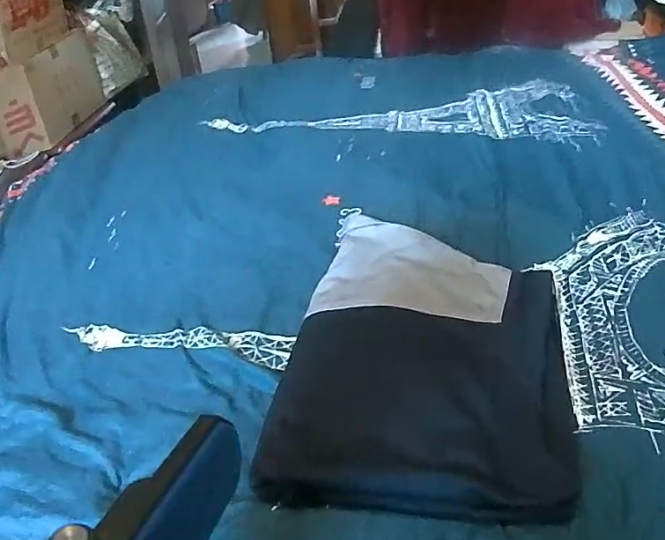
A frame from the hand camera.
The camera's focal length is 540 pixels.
1. Along the viewing direction, how far away is point 580,418?
[A] 4cm
[B] 19cm
[C] 9cm
[D] 42cm
D
2. How far away does point 37,23 sit from the point where this was shot?
[A] 630cm
[B] 1237cm
[C] 321cm
[D] 164cm
D
3. Depth reading at point 176,36?
[A] 380cm
[B] 268cm
B
4. How far is point 584,79 from me, looking through this camera?
[A] 105cm
[B] 73cm
A
5. Estimate depth: point 639,208.
[A] 61cm
[B] 126cm
A
6. How far off is point 42,496 from whoever took this picture?
[A] 181cm
[B] 43cm
[C] 70cm
[D] 113cm
B
7. Tell me the distance from the viewpoint to point 55,490.
[A] 44cm
[B] 22cm
A
